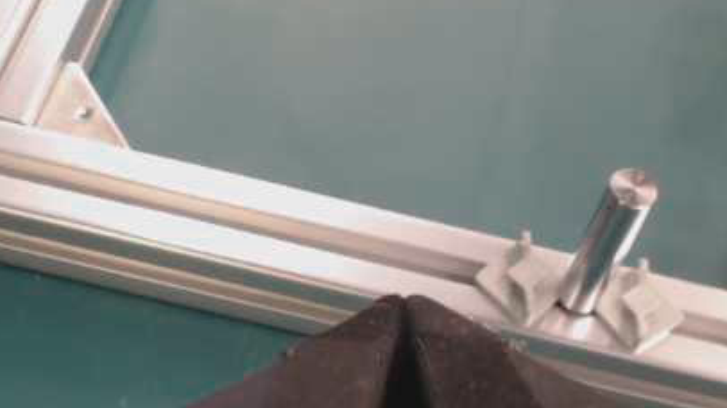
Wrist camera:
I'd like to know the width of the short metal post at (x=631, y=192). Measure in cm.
1.2 cm, roughly.
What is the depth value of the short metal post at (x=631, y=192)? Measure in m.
It's 0.277 m away.
